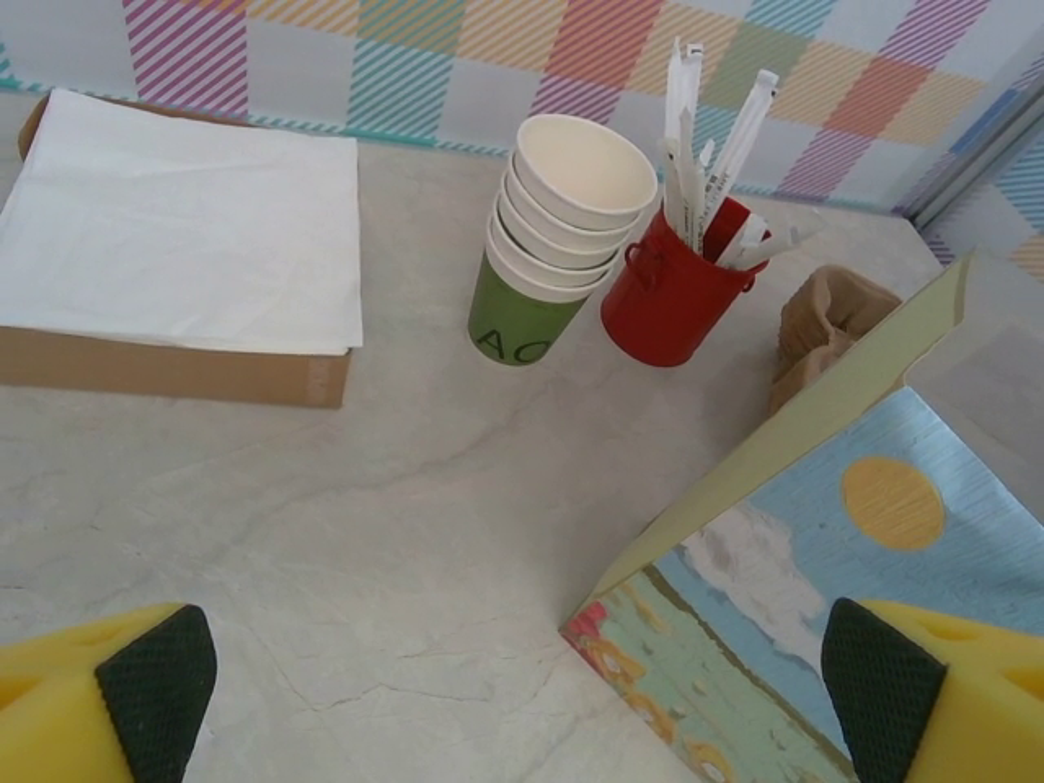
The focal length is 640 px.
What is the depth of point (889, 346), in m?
0.231
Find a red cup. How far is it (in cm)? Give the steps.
Location: (669, 297)
Endpoints: (619, 347), (743, 206)
Span in pixels = √((743 − 619)² + (347 − 206)²) = 188 px
Real span ≈ 14.8 cm
Distance = focal length × real span / span in pixels = 640 × 14.8 / 188 = 50.4 cm
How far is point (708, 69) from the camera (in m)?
0.642
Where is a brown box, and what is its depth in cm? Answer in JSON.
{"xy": [53, 359], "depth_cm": 35.2}
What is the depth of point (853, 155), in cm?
78.4
